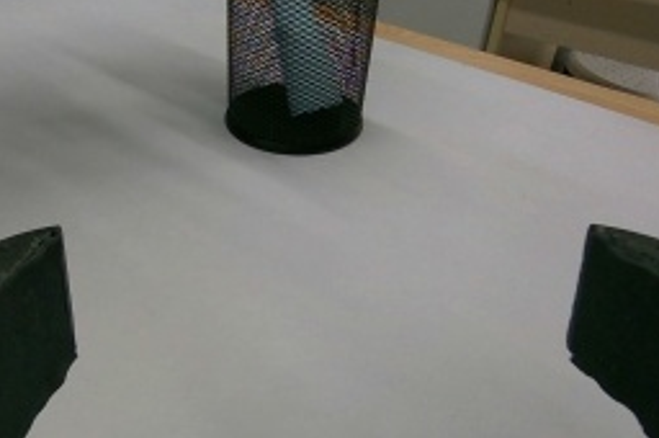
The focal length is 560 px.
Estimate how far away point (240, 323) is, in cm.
21.0
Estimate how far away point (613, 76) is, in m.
1.687
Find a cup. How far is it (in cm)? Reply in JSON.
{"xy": [302, 9], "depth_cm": 26.3}
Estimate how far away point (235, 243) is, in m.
0.247
